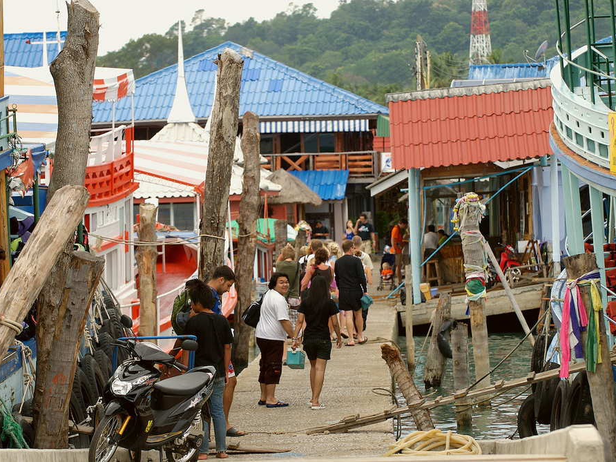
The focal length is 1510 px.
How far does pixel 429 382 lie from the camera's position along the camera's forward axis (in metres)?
24.5

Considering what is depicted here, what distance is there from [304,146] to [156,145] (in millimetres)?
24838

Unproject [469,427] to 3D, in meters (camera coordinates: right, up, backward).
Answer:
(2.17, -2.64, -20.16)

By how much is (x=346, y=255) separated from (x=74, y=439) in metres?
12.0

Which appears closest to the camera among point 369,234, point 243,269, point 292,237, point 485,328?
point 485,328

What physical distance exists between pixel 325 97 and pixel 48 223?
174 feet

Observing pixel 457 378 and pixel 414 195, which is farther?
pixel 414 195

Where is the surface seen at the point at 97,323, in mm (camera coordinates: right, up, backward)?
(-2479, -1088, -17689)

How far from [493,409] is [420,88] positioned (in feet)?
133

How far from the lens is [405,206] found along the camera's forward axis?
205ft

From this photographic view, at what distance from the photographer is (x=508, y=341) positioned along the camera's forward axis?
104 ft

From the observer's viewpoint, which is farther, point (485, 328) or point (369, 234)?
point (369, 234)

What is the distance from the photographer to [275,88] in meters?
64.9

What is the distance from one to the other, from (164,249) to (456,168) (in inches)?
355

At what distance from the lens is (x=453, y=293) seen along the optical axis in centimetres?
3237

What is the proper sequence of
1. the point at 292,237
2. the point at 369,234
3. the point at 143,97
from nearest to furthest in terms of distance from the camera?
the point at 292,237
the point at 369,234
the point at 143,97

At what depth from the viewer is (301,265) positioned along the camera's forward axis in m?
28.7

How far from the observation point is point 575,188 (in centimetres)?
1726

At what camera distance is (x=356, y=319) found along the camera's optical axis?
25.6 meters

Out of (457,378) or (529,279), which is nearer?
(457,378)

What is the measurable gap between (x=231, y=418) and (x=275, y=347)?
97 centimetres

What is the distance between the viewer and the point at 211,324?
1365 centimetres

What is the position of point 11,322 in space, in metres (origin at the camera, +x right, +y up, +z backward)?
(-1.83, -0.56, -9.28)
